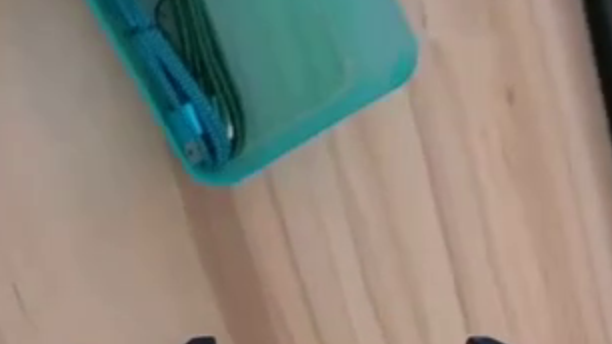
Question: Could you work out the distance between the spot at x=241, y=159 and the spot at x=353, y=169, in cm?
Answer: Roughly 6.8 cm

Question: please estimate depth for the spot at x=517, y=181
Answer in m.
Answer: Roughly 0.411 m

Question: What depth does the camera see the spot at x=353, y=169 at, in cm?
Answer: Roughly 38.2 cm

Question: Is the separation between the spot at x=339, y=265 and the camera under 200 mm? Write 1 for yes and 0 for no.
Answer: 0

